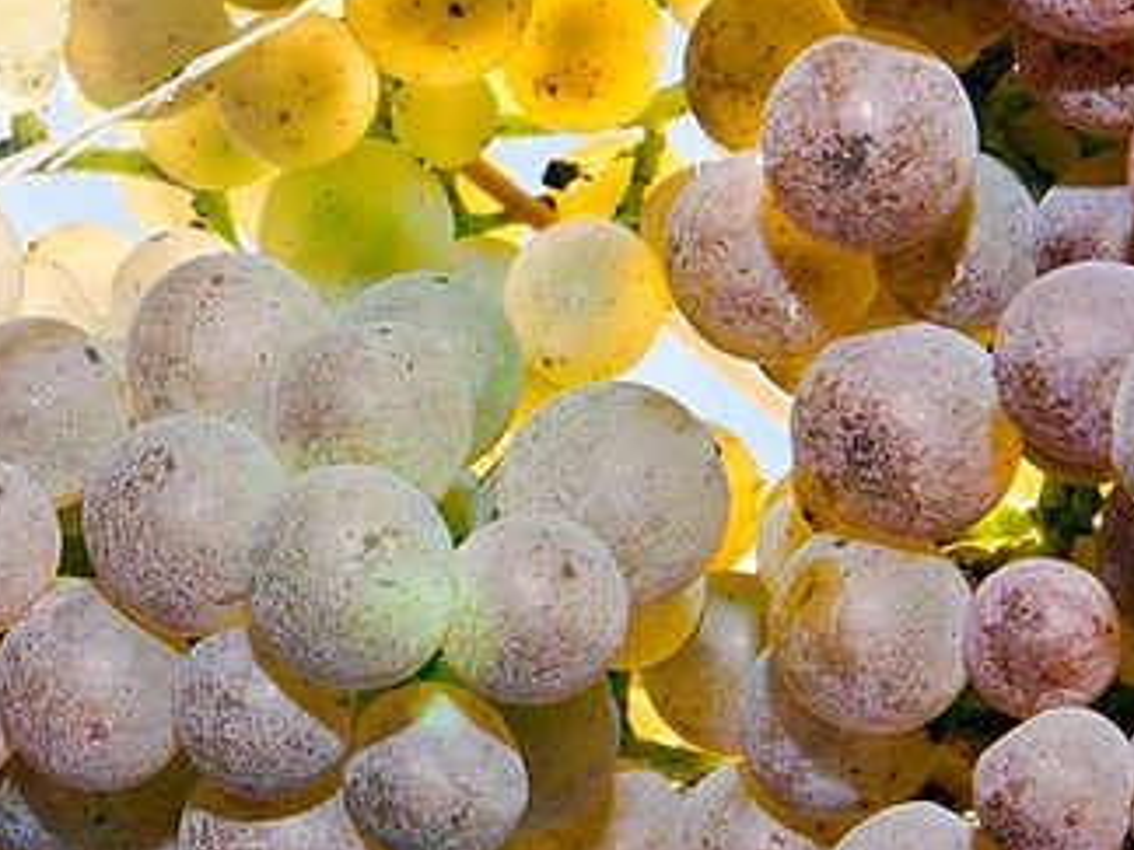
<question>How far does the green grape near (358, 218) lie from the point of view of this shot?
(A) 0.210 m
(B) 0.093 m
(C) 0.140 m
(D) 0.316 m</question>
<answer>(D) 0.316 m</answer>
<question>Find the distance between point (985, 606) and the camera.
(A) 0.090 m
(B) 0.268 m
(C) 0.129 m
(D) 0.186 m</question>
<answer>(B) 0.268 m</answer>
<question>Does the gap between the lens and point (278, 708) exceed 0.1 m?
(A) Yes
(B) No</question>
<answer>(A) Yes</answer>
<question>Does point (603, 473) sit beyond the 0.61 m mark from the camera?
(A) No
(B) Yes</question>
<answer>(A) No</answer>
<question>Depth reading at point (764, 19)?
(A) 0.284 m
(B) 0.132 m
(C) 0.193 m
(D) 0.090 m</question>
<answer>(A) 0.284 m</answer>
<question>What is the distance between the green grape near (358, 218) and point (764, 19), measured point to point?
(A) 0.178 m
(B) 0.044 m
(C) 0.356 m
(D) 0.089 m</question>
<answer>(B) 0.044 m</answer>
